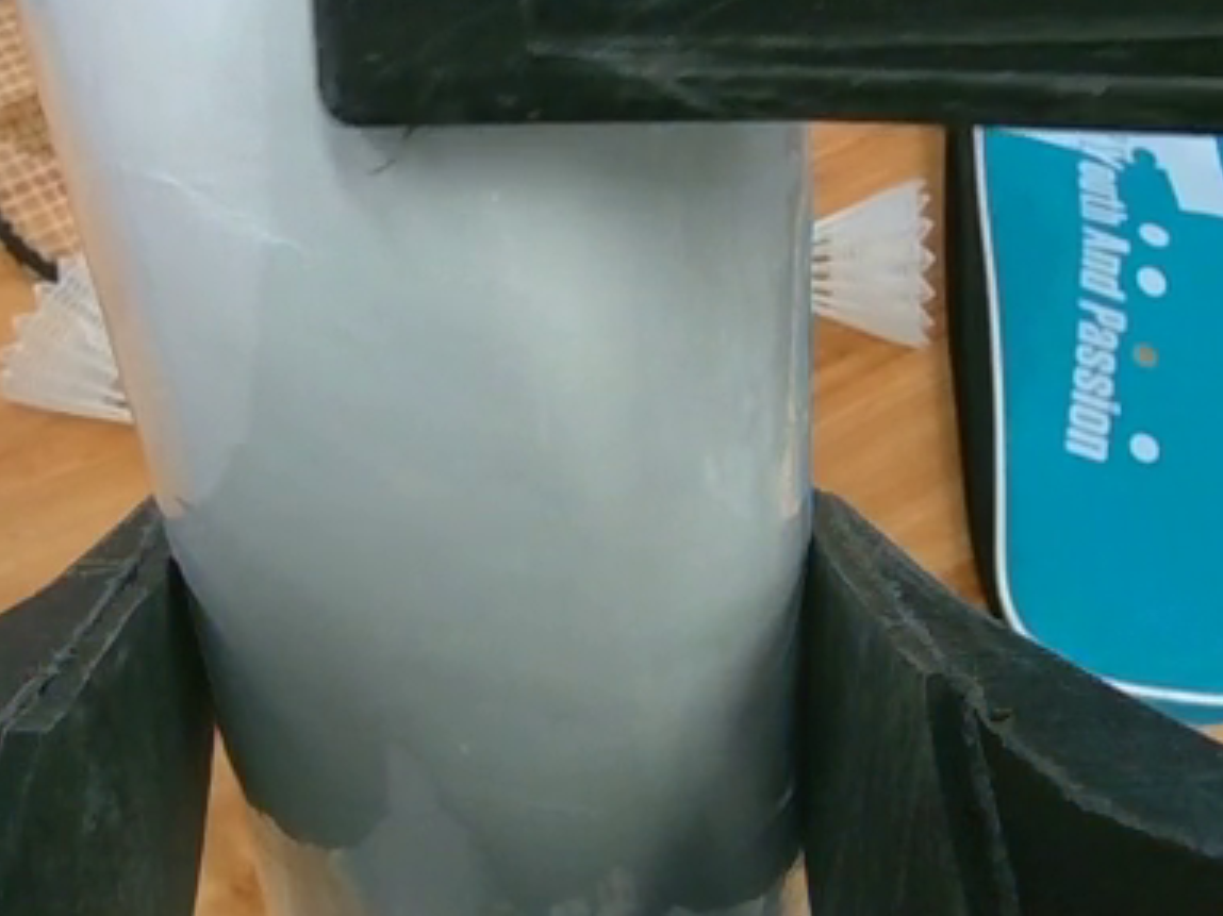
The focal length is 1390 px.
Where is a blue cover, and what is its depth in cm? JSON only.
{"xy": [1154, 237], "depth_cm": 54.8}
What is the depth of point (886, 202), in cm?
51.2
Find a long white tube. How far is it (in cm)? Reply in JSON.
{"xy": [458, 323], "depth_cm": 9.3}
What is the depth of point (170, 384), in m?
0.104
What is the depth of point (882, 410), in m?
0.515
